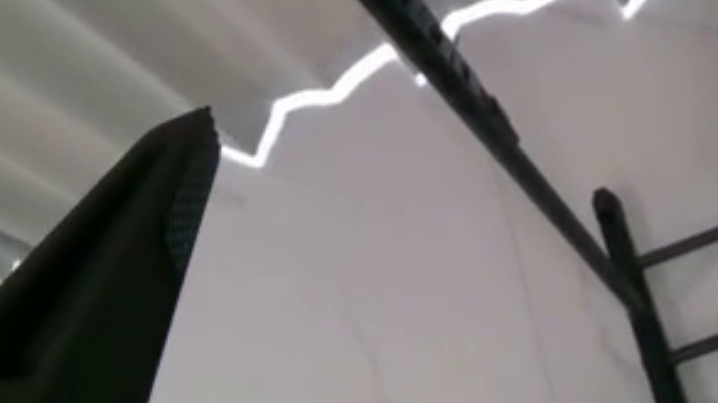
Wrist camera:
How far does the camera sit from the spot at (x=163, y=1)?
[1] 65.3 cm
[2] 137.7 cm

[2] 137.7 cm

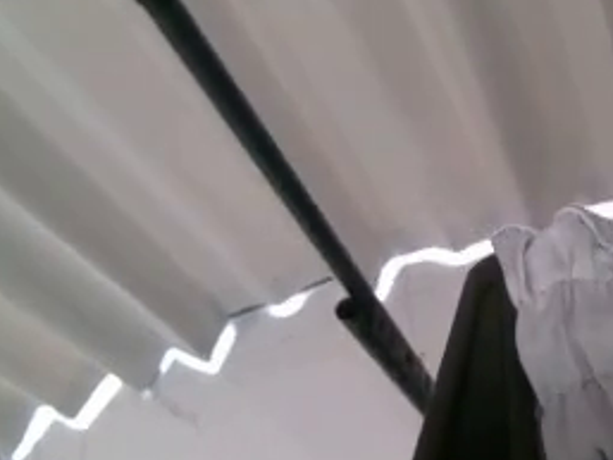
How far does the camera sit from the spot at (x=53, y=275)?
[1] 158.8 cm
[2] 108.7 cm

[1] 158.8 cm

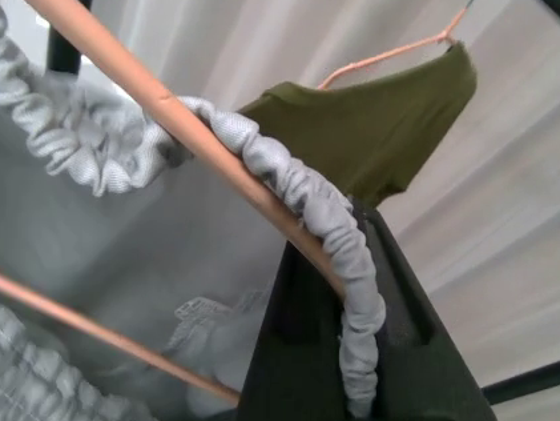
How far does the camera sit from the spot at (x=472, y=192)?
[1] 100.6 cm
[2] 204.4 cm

[1] 100.6 cm

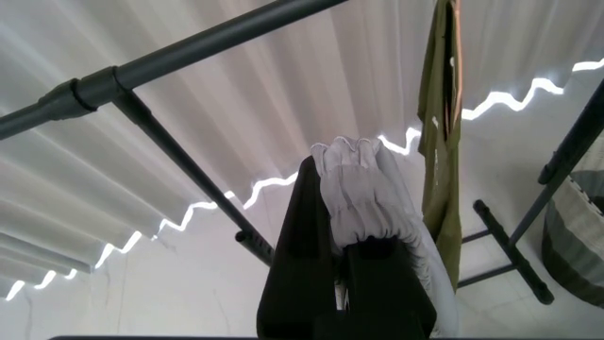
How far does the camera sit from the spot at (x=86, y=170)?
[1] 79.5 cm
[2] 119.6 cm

[2] 119.6 cm

